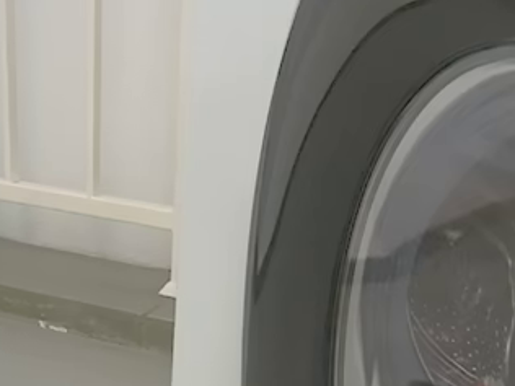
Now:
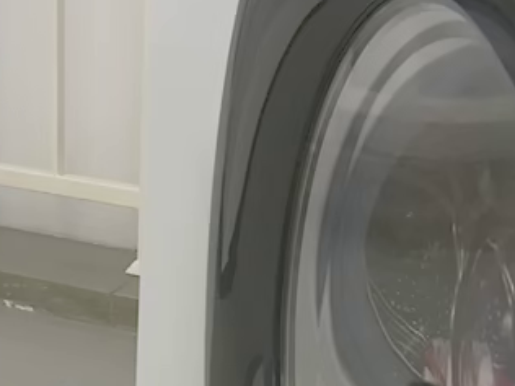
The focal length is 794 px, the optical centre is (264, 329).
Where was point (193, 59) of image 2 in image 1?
[232, 96]
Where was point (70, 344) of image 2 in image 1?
[103, 365]
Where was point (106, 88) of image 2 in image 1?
[142, 110]
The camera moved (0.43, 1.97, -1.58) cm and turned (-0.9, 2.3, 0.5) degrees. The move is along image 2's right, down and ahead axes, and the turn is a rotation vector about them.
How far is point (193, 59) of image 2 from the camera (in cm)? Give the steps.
Same point in image 1: (232, 96)
Lens distortion: small
Corrected for the turn = (232, 96) rotated by (0.9, -2.3, -0.5) degrees = (198, 82)
Parallax in y = 82 − 59 = 23 px
Pixels from centre = 82 − 329 = -247 px
Depth = (focal length × move down − pixels from centre × move ahead) ÷ parallax = (794 × 1.97 − (-247) × (-1.58)) ÷ 23 = (1564.18 − 390.26) ÷ 23 = 1173.92 ÷ 23 = 51.0 cm
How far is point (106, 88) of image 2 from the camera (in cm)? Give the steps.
Same point in image 1: (142, 110)
Lens distortion: small
Corrected for the turn = (142, 110) rotated by (0.9, -2.3, -0.5) degrees = (107, 96)
Parallax in y = 96 − 88 = 8 px, too small to triangulate
Estimated depth ≈ 147.6 cm
